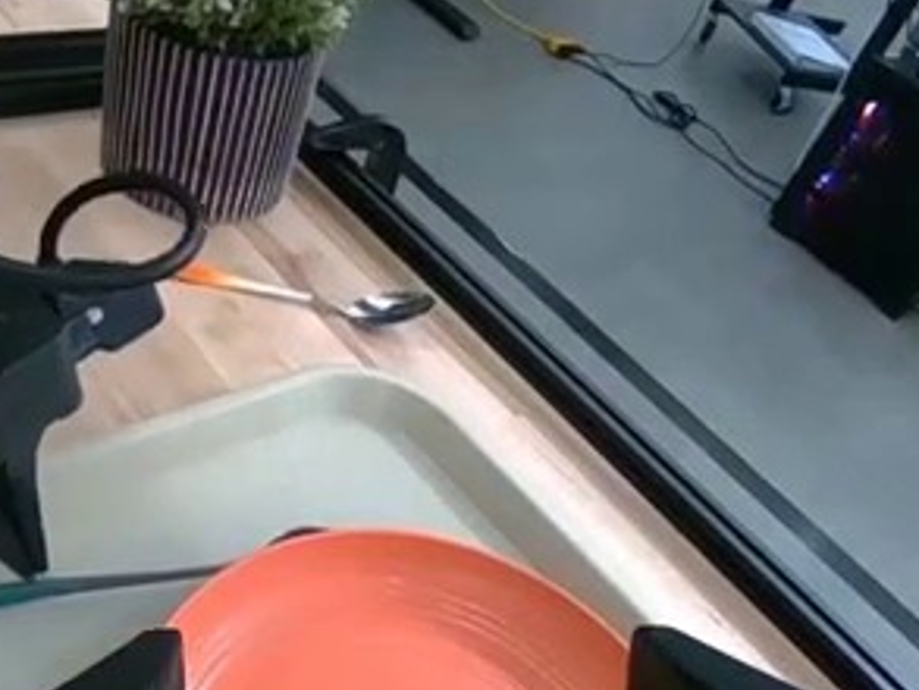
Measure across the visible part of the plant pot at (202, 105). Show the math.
True span ≈ 13.3 cm
Edge pixels: (104, 107), (298, 141)
Span in pixels = √((298 - 104)² + (141 - 107)²) = 197 px
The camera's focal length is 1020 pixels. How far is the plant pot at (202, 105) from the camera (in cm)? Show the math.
Distance from the camera = focal length · true span / span in pixels = 1020 · 13.3 / 197 = 68.9 cm
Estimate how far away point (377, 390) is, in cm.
60.1
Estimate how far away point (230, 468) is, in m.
0.553
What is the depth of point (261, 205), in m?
0.728
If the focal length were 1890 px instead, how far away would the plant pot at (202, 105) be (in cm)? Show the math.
Distance from the camera = focal length · true span / span in pixels = 1890 · 13.3 / 197 = 127.6 cm
